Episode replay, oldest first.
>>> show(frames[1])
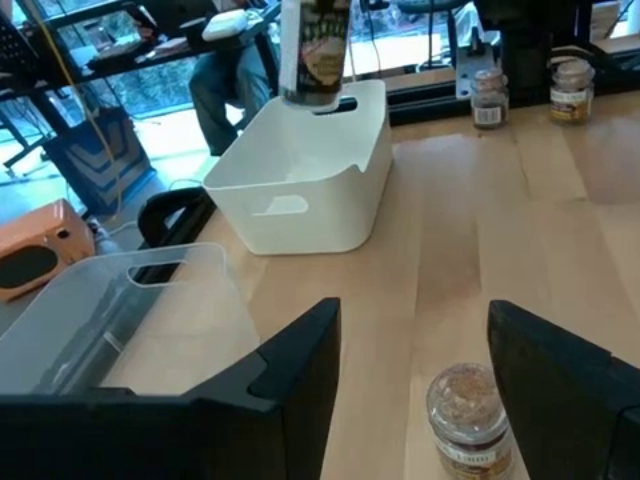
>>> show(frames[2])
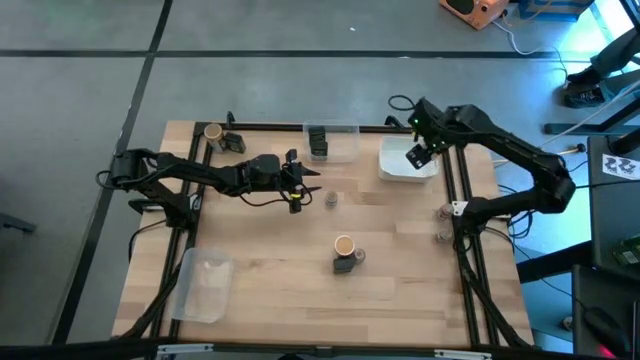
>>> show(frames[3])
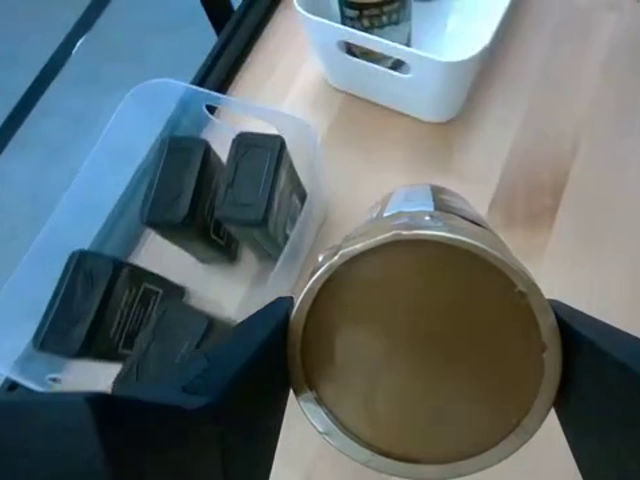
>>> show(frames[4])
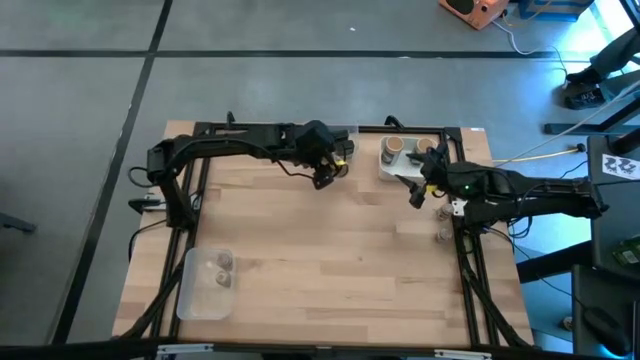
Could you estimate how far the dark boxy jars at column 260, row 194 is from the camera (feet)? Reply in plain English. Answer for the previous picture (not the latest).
Depth: 0.8 ft.

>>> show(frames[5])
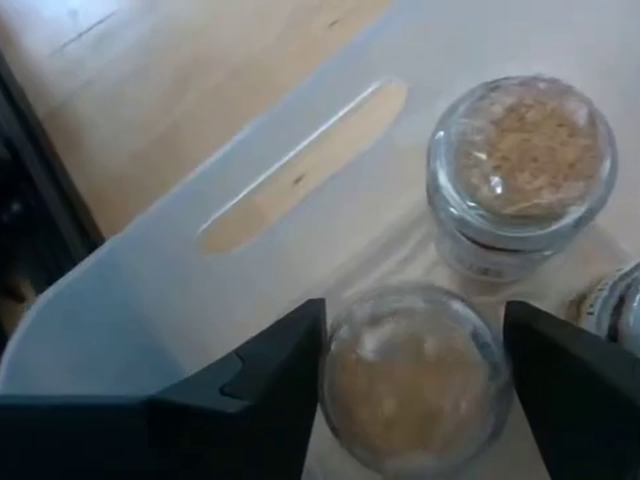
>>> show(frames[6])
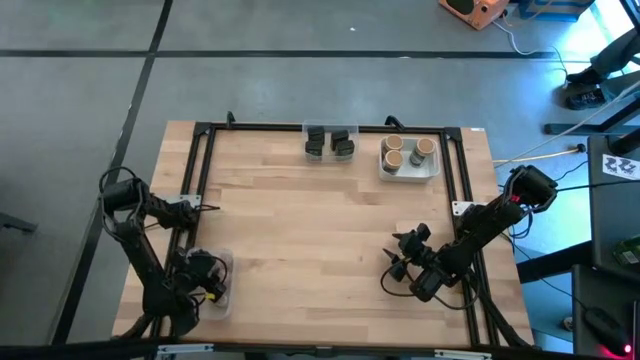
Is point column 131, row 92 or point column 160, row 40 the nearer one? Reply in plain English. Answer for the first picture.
Should be point column 160, row 40.

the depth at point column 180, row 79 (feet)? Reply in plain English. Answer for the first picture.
About 11.2 ft.

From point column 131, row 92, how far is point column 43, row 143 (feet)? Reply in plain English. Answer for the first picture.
3.5 ft

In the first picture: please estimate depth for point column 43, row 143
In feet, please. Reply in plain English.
The depth is 8.6 ft.

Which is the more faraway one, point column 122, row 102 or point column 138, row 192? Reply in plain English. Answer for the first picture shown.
Point column 122, row 102 is the farther one.

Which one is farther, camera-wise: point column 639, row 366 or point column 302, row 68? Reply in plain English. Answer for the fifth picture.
Point column 302, row 68, it's more distant.

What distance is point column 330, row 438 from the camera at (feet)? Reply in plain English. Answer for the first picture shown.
Point column 330, row 438 sits about 0.8 ft away.

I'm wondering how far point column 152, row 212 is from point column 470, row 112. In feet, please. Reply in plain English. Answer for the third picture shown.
~0.8 ft

